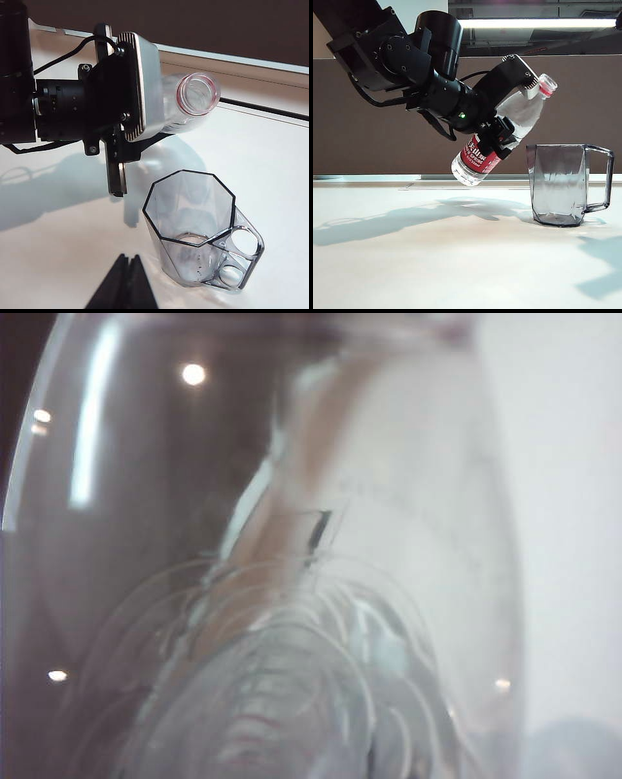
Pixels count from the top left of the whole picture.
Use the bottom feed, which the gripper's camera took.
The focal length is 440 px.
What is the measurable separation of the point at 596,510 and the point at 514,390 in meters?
0.105

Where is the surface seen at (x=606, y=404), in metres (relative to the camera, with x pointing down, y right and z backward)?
(-0.070, 0.140, -0.216)

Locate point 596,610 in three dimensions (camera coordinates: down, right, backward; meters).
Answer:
(0.025, 0.109, -0.174)

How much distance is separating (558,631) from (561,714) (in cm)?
3.3

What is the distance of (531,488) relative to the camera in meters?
0.223

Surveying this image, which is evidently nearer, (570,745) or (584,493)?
(570,745)

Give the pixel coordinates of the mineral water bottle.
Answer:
(290, 605)

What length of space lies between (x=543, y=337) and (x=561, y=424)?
7.6 cm

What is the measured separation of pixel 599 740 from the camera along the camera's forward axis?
0.153 meters

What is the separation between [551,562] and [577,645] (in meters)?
0.040

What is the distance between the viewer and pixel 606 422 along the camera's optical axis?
21.1 centimetres

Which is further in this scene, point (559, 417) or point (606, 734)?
point (559, 417)

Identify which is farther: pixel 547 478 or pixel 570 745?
pixel 547 478

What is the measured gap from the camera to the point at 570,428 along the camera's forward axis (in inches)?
8.79

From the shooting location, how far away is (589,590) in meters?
0.180

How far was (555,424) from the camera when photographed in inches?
9.13

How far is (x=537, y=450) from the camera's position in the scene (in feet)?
0.760

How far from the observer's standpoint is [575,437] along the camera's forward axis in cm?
22.0
